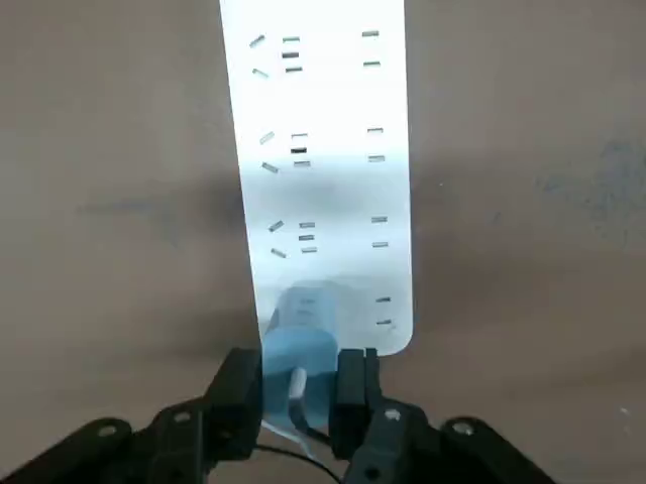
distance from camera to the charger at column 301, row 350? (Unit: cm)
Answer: About 13.3cm
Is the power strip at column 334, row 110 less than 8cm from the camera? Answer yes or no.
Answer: No
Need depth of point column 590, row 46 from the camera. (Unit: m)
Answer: About 0.196m
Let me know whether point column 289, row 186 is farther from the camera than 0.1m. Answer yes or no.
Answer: Yes
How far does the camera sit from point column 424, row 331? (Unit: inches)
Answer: About 9.0in
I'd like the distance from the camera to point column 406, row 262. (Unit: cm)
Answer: About 19.4cm
